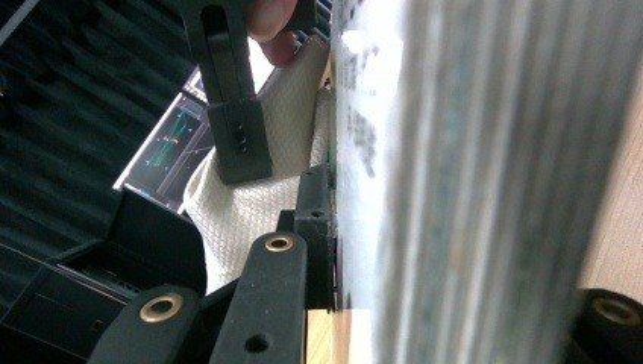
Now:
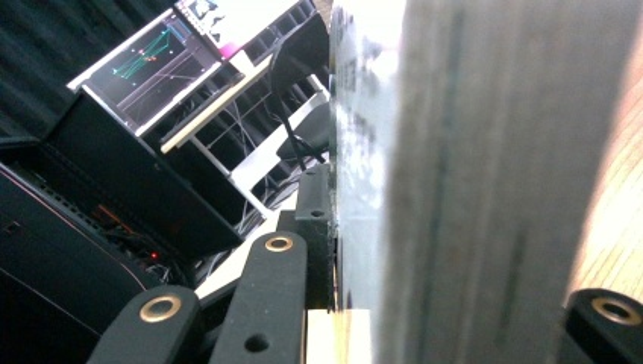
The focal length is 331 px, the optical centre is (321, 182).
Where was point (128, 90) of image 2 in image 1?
[162, 175]
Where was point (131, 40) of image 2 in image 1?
[154, 131]
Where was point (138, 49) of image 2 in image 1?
[162, 136]
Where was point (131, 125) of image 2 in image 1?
[172, 205]
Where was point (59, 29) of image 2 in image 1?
[97, 141]
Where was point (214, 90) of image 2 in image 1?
hidden
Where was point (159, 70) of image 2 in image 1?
[184, 149]
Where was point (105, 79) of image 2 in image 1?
[142, 172]
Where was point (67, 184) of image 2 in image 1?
[134, 272]
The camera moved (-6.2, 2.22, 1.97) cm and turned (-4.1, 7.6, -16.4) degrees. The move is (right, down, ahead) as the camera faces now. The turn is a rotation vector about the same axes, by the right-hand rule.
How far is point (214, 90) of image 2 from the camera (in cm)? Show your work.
In image 1: hidden, so can't triangulate
Depth by eye ≈ 179.0 cm
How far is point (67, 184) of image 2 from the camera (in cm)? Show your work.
In image 1: (134, 272)
Lens distortion: small
With the camera's turn undone = (134, 272) rotated by (4.1, -7.6, 16.4) degrees = (58, 187)
Shift in x = 58 − 67 = -9 px, too small to triangulate
Depth by eye ≈ 168.6 cm
